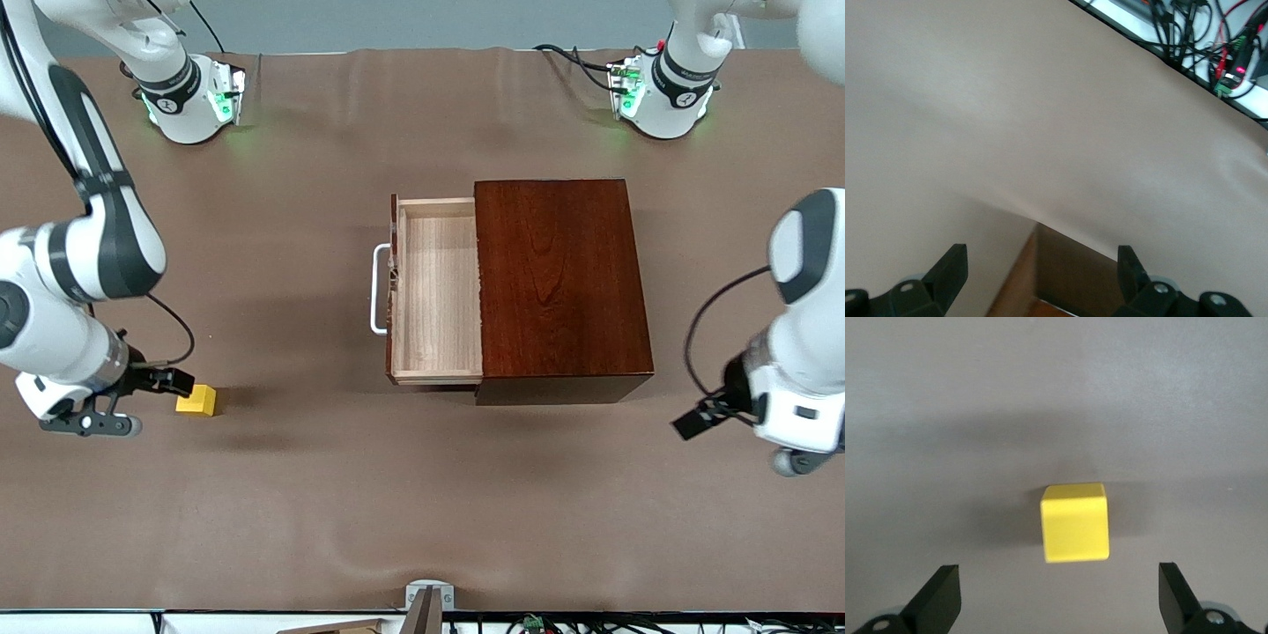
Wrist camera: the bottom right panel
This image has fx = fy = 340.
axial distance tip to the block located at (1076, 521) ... 89 millimeters
